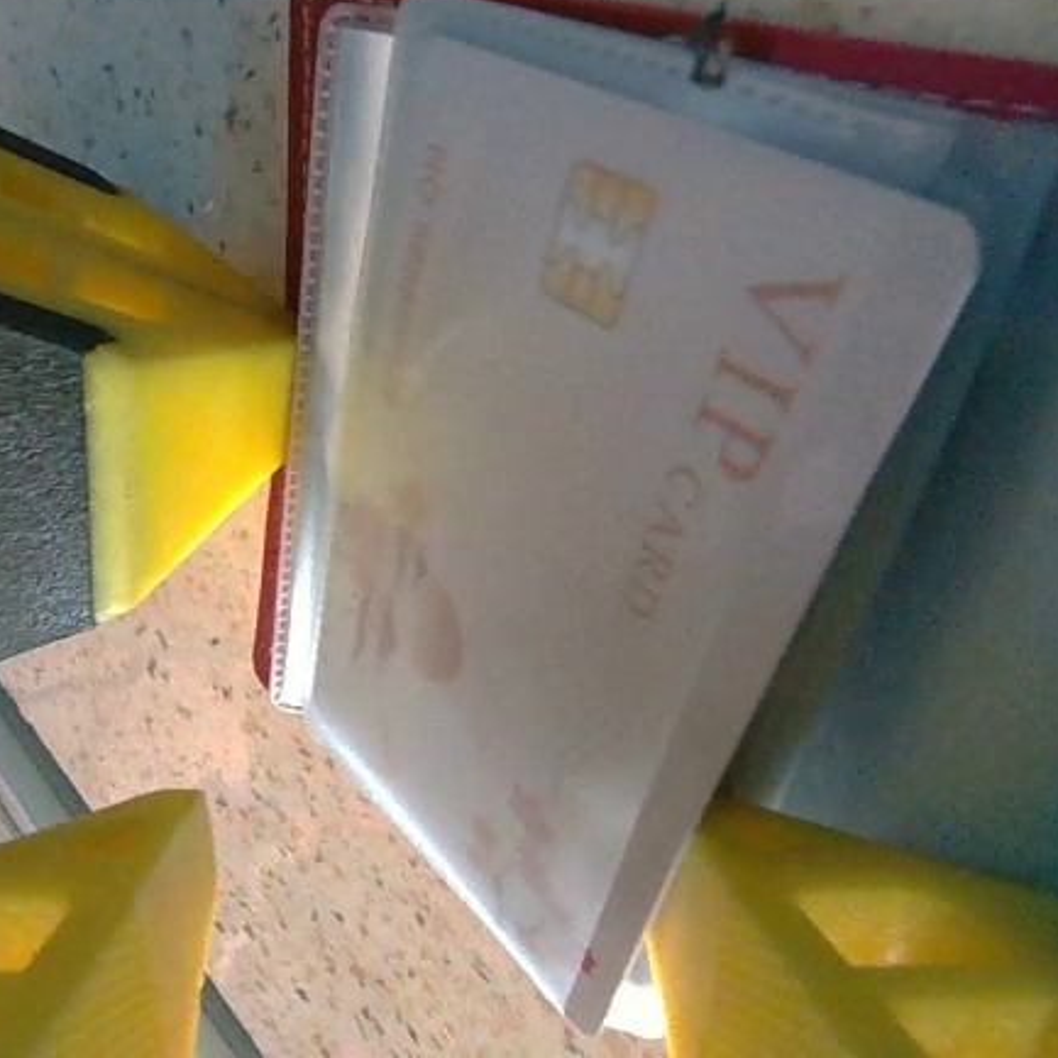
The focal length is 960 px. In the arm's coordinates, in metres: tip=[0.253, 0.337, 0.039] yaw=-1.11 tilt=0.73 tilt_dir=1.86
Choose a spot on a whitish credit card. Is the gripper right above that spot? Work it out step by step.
Whitish credit card: pixel (651, 494)
Where the gripper would land: (495, 782)
Offset right in the picture ≈ 0.016 m
Offset up in the picture ≈ 0.036 m
Picture right, in the arm's axes = (cos(yaw), sin(yaw)) = (cos(-1.11), sin(-1.11)) = (0.445, -0.896)
Picture up, in the arm's axes = (-sin(yaw), cos(yaw)) = (0.896, 0.445)
Move = offset right * picture right + offset up * picture up = 0.016 * (0.445, -0.896) + 0.036 * (0.896, 0.445) = (0.039, 0.002) m
New position = tip + move = (0.253, 0.337) + (0.039, 0.002) = (0.292, 0.339) m
Length of the move = sqrt(0.039^2 + 0.002^2) = 0.039 m
Lined up (within 0.02 m)? 0.039 >= 0.02, so no
